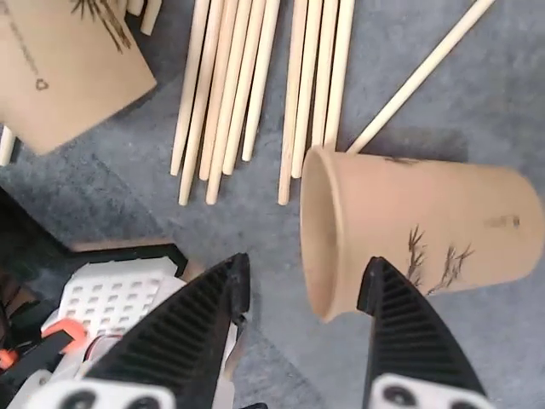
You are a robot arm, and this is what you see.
pixel (303, 303) depth = 23.2 centimeters
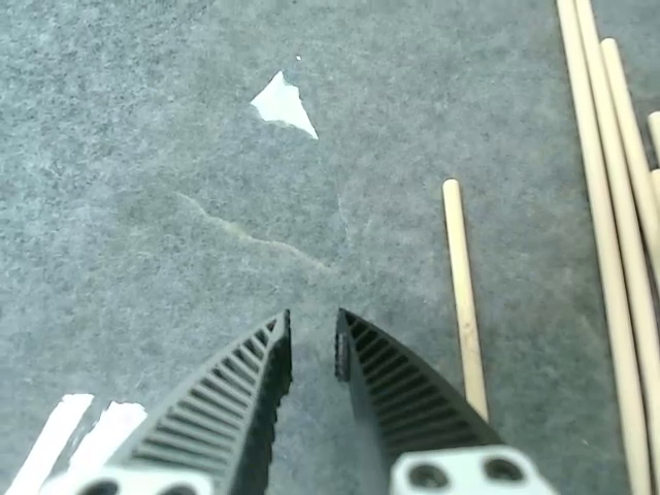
pixel (469, 286) depth = 15.0 centimeters
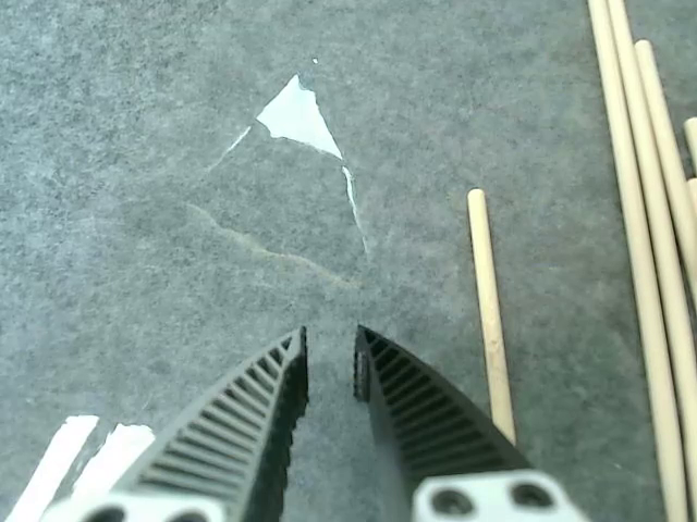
pixel (503, 160) depth = 16.4 centimeters
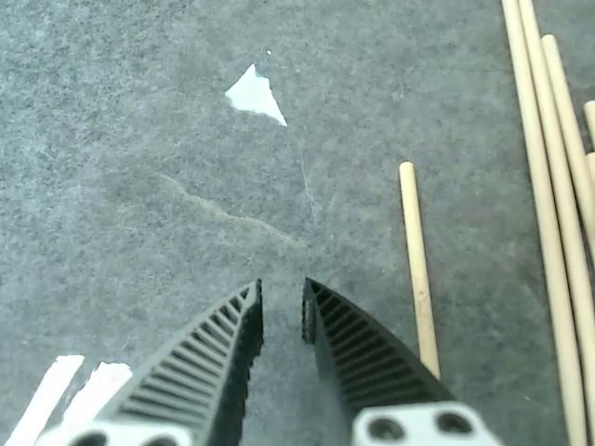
pixel (477, 99) depth = 16.8 centimeters
